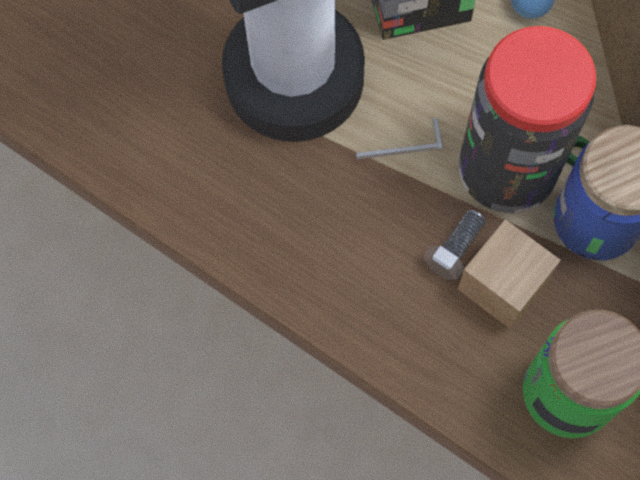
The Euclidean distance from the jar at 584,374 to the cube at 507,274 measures 4 inches.
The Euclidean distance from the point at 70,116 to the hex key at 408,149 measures 10 inches.
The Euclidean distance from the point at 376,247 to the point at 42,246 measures 32 inches.
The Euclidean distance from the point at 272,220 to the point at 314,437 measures 26 inches.
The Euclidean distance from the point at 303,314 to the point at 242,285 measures 2 inches.
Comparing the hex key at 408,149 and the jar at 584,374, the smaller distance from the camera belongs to the jar.
